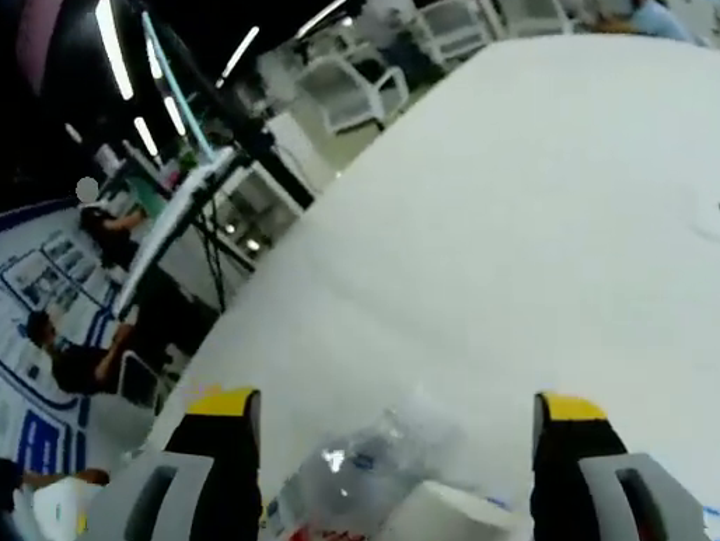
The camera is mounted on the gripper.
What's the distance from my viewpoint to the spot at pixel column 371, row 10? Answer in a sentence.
I'd estimate 2248 millimetres.

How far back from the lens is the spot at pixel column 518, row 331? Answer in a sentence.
That's 161 millimetres.

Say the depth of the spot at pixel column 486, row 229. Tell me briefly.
Estimated at 223 millimetres.

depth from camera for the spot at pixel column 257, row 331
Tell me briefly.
Around 318 millimetres.

